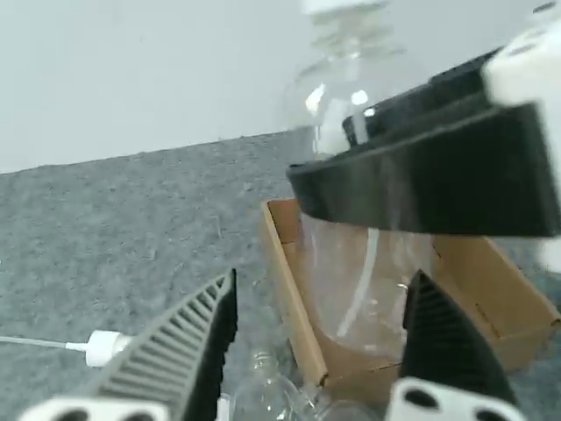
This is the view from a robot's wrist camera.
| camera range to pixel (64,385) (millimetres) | 239 |
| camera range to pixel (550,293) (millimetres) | 273 |
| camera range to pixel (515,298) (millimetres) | 254 |
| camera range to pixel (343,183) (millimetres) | 95 |
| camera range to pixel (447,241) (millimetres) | 308 |
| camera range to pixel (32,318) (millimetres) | 273 |
